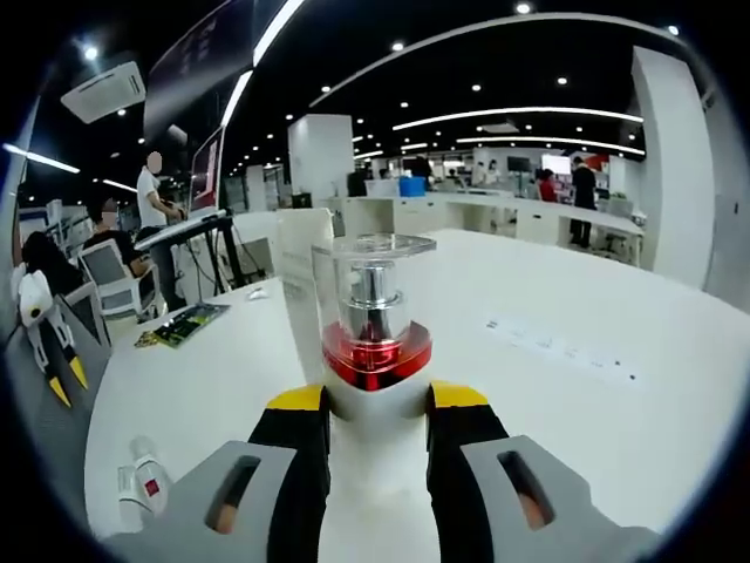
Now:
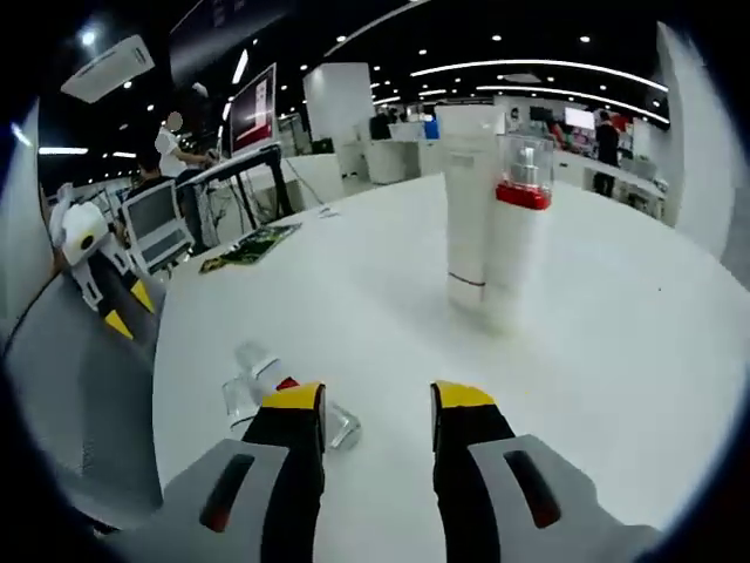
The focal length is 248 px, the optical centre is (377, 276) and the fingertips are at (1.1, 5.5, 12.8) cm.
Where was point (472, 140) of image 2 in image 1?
[304, 262]
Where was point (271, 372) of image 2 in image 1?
[144, 471]
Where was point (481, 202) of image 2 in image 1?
[316, 350]
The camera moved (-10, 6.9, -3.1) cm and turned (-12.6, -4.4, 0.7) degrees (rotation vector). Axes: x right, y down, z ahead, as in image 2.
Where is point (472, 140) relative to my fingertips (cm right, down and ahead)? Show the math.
Match in image 1: (304, 262)
Lens distortion: too large to triangulate
Depth by eye ≈ 15.2 cm
Right of the camera ≈ 7.0 cm
Down from the camera ≈ -10.0 cm
From the fingertips = (right, down, depth) − fingertips = (7.0, -10.0, 15.2) − (1.1, 5.5, 12.8) = (5.9, -15.5, 2.4) cm
Between the fingers? no
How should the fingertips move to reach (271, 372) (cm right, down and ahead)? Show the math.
Match in image 1: (144, 471)
Lens distortion: too large to triangulate
Depth by eye ≈ 15.6 cm
Right of the camera ≈ -7.6 cm
Down from the camera ≈ 6.8 cm
From the fingertips = (right, down, depth) − fingertips = (-7.6, 6.8, 15.6) − (1.1, 5.5, 12.8) = (-8.7, 1.3, 2.8) cm
Between the fingers? no
